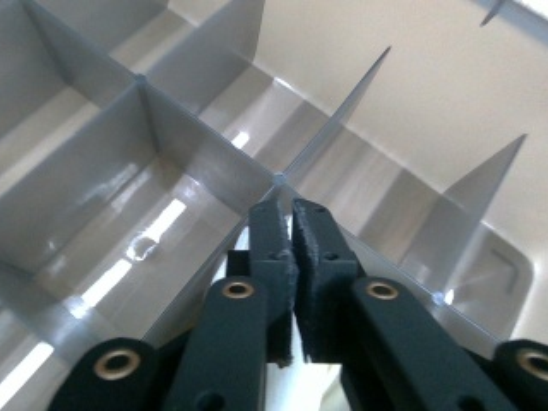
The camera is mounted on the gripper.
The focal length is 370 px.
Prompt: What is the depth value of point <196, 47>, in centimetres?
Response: 14.2 centimetres

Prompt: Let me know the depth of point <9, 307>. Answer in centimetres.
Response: 9.3 centimetres

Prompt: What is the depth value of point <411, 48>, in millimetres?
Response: 140 millimetres

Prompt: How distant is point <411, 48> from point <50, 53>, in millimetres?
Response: 149 millimetres

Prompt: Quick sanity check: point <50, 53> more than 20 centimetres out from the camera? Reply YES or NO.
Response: NO

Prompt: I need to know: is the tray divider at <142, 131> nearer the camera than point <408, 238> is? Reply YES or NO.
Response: YES

